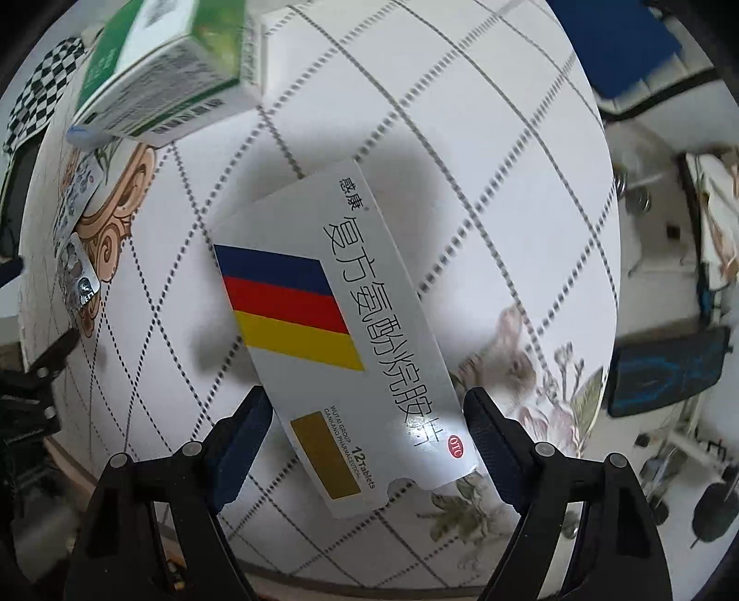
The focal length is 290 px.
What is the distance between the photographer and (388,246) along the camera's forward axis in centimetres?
10.2

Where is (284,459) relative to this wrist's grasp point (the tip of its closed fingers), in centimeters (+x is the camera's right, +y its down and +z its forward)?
(-4.5, 4.0, 0.3)

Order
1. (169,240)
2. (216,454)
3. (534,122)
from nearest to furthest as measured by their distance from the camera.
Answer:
(216,454) → (534,122) → (169,240)

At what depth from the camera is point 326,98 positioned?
0.348 ft

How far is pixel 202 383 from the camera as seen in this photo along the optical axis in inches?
5.12

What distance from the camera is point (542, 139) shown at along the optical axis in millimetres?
99

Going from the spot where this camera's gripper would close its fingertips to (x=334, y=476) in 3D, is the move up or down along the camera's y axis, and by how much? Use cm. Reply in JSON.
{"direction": "down", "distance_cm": 3.2}

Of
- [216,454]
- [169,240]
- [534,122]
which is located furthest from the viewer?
[169,240]

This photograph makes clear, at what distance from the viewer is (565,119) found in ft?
0.310

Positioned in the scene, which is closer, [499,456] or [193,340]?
[499,456]

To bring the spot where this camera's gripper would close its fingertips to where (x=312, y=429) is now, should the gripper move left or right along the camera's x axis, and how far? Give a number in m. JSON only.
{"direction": "left", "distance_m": 0.023}

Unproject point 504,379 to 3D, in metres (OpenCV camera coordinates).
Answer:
(0.061, 0.029, 0.115)

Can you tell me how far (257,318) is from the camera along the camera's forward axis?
0.101m

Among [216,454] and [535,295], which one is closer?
[216,454]

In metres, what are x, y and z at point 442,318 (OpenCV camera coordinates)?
(0.031, 0.002, 0.114)

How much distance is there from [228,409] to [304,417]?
0.054 meters

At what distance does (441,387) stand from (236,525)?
0.583 feet

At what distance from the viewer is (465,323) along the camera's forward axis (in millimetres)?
114

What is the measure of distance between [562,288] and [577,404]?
2.43 inches

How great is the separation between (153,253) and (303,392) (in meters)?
0.118

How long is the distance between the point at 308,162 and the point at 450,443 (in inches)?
5.27

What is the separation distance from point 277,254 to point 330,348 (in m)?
0.040

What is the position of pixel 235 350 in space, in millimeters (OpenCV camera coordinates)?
(-64, 18, 127)

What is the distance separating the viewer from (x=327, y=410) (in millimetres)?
106

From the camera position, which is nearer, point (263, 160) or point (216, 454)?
point (216, 454)

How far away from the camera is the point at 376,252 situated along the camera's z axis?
0.336ft

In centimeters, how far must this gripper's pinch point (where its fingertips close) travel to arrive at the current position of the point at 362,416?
2.4
